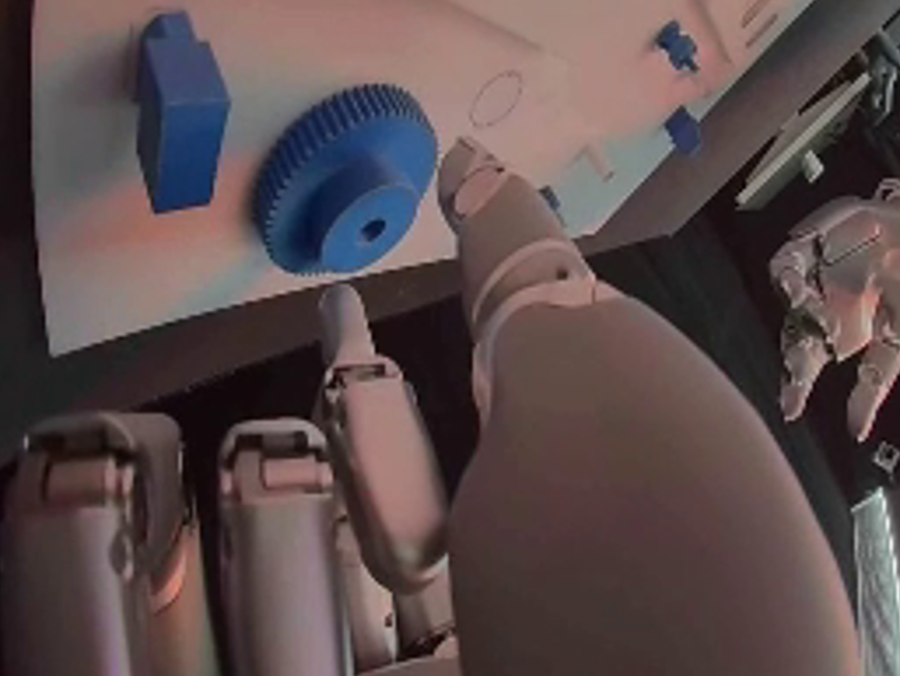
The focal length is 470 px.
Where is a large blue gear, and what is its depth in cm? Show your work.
Pixel: (341, 187)
Opposite edges: (261, 234), (432, 131)
Apparent size = √((432 - 261)² + (234 - 131)²) = 200 px
Physical size ≈ 5.6 cm
Distance = focal length × physical size / apparent size = 470 × 5.6 / 200 = 13.2 cm
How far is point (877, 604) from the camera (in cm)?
160.6
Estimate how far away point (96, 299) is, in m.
0.111
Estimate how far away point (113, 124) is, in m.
0.078
